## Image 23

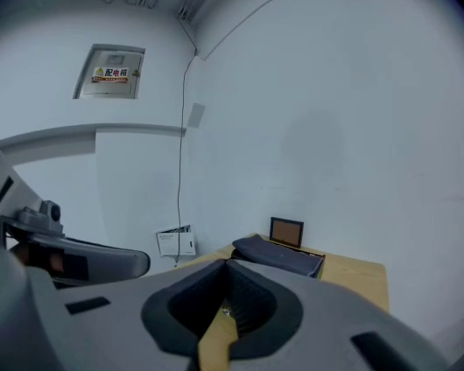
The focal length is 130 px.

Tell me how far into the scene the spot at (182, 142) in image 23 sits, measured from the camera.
1.018 meters

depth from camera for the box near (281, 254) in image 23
0.336 meters

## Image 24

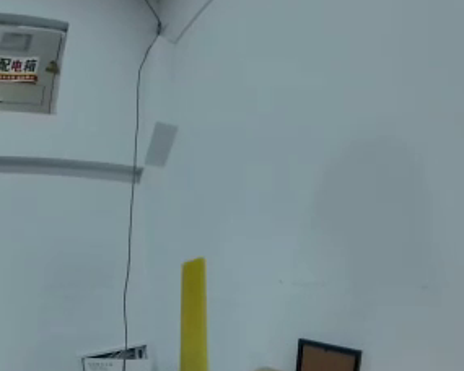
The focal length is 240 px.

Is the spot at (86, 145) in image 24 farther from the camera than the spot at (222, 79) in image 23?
Yes

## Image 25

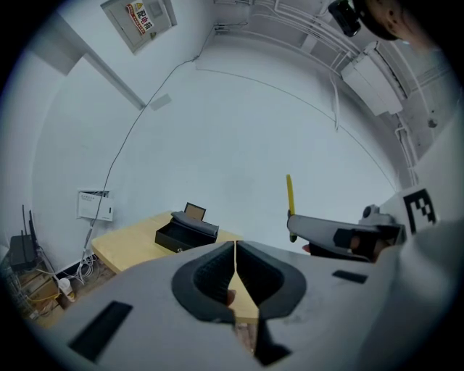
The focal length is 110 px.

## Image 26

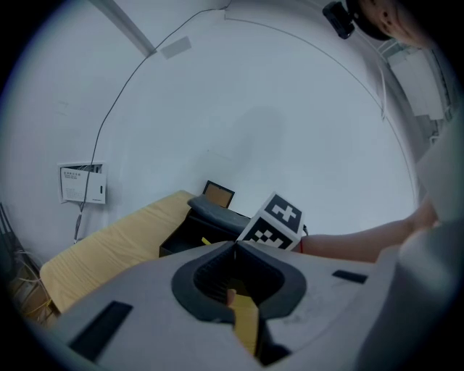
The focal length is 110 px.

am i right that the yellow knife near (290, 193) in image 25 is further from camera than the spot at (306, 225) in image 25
Yes

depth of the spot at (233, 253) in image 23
0.378 meters

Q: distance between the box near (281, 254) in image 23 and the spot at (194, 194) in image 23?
0.852 meters

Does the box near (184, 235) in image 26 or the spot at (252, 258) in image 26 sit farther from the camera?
The box near (184, 235) in image 26

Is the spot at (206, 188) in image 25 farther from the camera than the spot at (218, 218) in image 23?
No

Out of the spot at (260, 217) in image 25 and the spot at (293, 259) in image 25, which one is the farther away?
The spot at (260, 217) in image 25

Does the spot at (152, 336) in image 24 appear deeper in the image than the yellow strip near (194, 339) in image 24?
Yes

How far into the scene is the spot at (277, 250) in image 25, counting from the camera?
0.082 meters

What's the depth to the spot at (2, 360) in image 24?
0.493 meters

